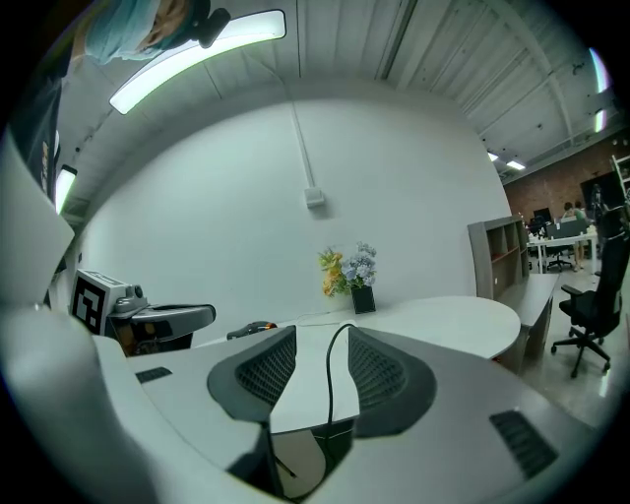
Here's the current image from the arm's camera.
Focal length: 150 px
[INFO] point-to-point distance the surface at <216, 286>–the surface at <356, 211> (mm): 879
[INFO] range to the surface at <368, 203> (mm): 786
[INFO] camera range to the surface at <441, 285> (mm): 767
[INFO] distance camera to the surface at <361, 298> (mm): 620
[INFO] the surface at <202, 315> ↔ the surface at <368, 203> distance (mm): 846
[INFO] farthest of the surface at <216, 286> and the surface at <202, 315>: surface at <216, 286>
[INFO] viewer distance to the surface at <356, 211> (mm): 779
